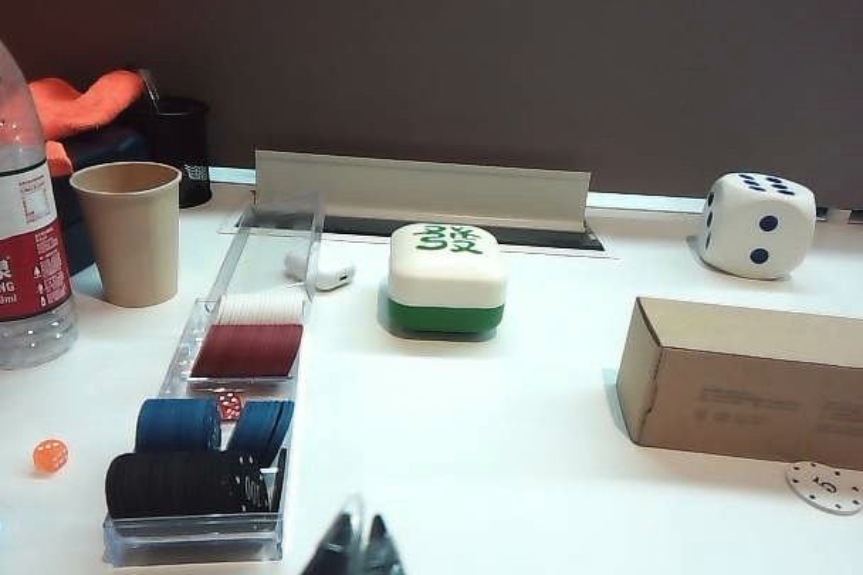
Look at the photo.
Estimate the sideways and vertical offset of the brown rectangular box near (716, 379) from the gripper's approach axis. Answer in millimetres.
Right: 170 mm and down: 141 mm.
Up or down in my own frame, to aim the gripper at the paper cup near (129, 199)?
Down.
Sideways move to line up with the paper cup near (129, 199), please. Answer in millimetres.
Left: 193 mm.
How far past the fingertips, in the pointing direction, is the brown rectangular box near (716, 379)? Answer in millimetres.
224 mm.
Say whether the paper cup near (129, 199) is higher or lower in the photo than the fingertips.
Higher.
